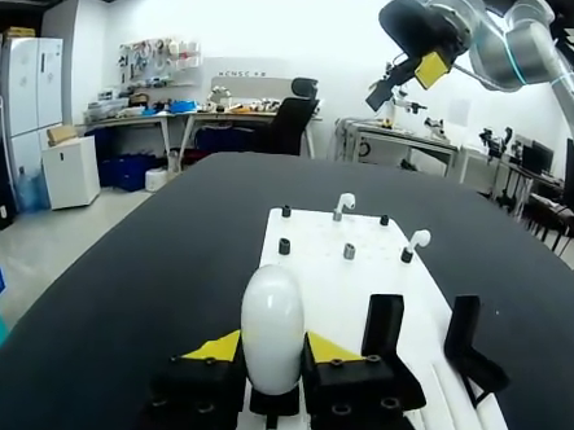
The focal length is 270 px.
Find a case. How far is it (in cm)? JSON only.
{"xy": [272, 321], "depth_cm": 9.4}
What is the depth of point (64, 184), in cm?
191.3
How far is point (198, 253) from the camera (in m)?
0.25
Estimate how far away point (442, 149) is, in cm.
203.8
